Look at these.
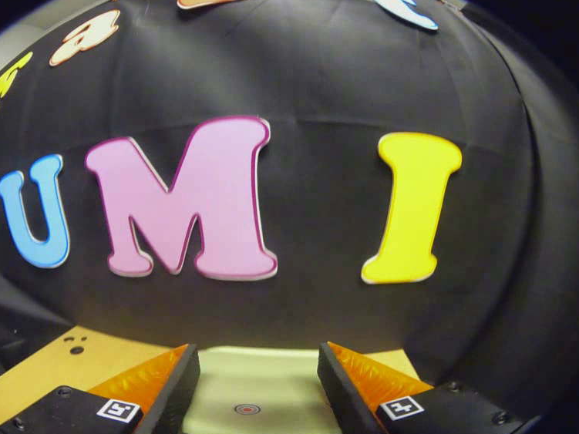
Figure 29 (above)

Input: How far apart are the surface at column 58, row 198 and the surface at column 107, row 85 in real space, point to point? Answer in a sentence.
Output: My estimate is 297 mm.
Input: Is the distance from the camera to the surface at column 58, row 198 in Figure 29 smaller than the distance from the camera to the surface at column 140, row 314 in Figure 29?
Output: Yes
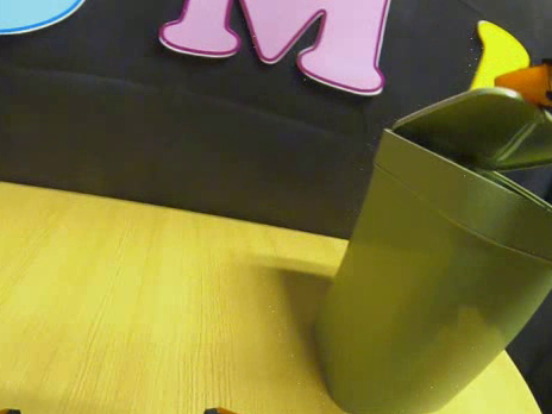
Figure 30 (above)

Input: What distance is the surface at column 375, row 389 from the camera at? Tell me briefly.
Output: Roughly 343 mm from the viewpoint.
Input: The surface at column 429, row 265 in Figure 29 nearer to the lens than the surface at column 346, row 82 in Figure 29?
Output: No
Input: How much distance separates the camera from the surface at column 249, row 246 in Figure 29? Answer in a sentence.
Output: Its depth is about 407 mm.
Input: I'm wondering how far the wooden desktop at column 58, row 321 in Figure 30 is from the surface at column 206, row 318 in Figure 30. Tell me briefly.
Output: Around 180 mm, point to point.
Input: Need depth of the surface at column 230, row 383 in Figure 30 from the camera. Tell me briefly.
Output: Depth: 357 mm.
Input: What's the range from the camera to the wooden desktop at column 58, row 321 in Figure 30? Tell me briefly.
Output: 346 mm, roughly.
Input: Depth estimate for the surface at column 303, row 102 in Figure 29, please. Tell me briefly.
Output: Maybe 345 mm.
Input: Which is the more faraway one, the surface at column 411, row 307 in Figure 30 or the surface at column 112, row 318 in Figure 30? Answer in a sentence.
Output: It's the surface at column 112, row 318 in Figure 30.
